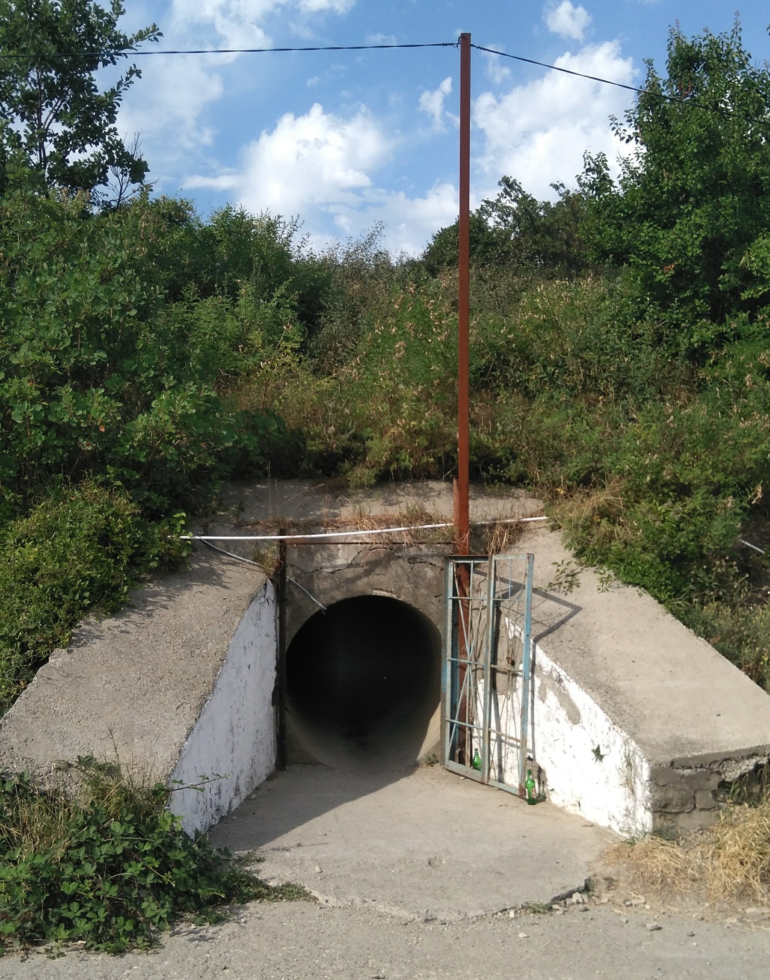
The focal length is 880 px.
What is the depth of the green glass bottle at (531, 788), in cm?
794.1
